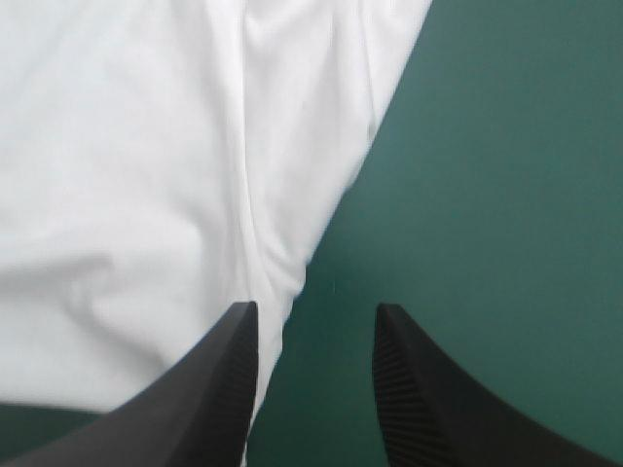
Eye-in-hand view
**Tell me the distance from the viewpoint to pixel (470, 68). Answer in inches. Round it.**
10 inches

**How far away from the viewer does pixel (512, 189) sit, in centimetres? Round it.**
24 centimetres

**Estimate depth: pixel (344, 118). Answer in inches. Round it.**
10 inches

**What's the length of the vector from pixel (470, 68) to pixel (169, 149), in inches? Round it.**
6 inches

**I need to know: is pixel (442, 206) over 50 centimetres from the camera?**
nope

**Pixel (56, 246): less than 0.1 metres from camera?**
nope

